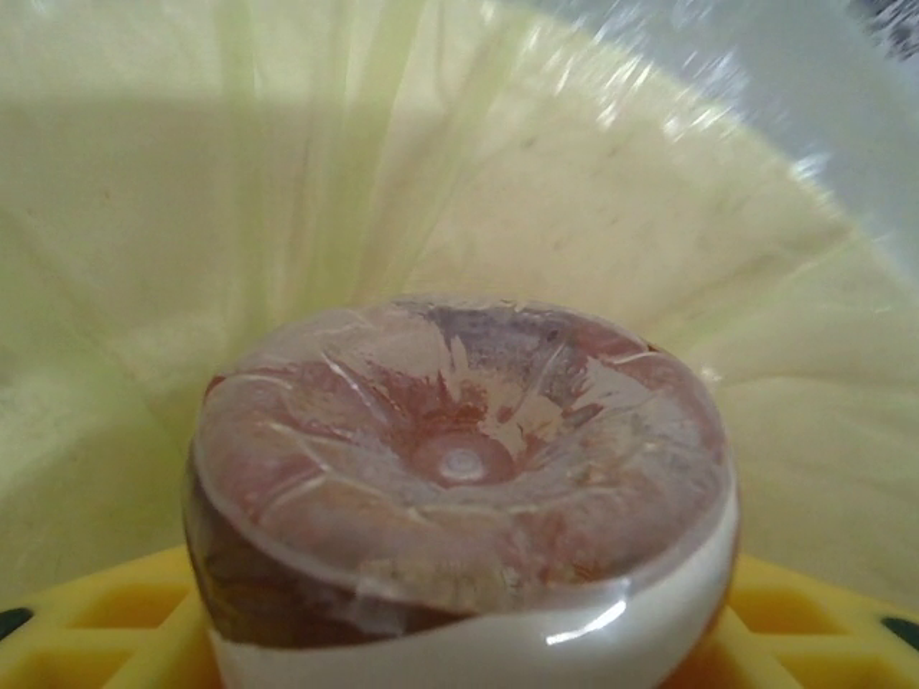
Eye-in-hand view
TCP advance needed to reach the pale green bag @ 605,214: 3.4 inches
planar fingertip move to the pale green bag @ 605,214: Right: 1.6 inches, then up: 1.5 inches
